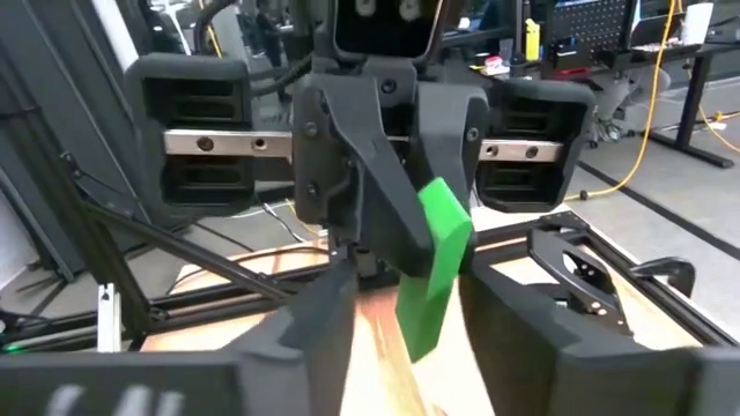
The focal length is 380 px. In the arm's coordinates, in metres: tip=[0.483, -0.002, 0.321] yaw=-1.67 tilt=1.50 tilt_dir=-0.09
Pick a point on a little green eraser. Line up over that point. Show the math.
Little green eraser: at (449, 261)
Spot straight below the gripper: (414, 271)
Gap right in the picture ≈ 0.010 m
Gap up in the picture ≈ -0.002 m
Picture right, in the arm's axes = (cos(yaw), sin(yaw)) = (cos(-1.67), sin(-1.67)) = (-0.099, -0.995)
Picture up, in the arm's axes = (-sin(yaw), cos(yaw)) = (0.995, -0.099)
Move = gap right × picture right + gap up × picture up = 0.010 × (-0.099, -0.995) + (-0.002) × (0.995, -0.099) = (-0.003, -0.010) m
Goal = tip + move = (0.483, -0.002) + (-0.003, -0.010) = (0.480, -0.012) m
Distance to move = √((-0.003)² + (-0.010)²) = 0.010 m
Lined up before the move (within 0.02 m)? 0.010 < 0.02, so yes
